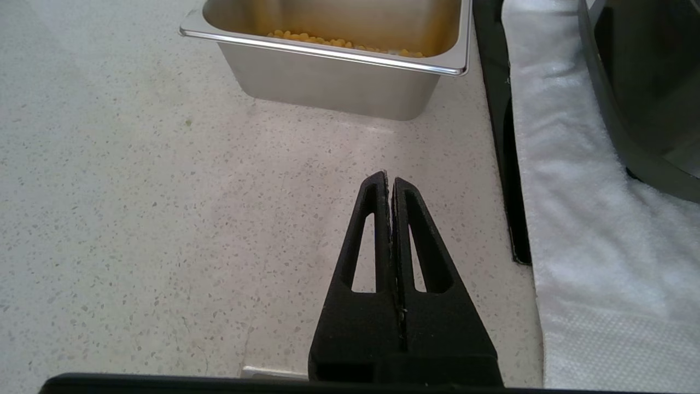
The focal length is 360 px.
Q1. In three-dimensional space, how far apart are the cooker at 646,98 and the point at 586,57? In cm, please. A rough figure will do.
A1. 13 cm.

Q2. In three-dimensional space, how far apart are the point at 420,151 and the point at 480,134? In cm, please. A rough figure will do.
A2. 7 cm.

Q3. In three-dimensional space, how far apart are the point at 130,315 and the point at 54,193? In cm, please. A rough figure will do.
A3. 17 cm.

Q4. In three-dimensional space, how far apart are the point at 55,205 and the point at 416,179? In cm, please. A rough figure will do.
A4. 36 cm.

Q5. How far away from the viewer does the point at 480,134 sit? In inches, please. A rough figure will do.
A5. 15 in.

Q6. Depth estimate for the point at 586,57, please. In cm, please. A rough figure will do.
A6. 42 cm.

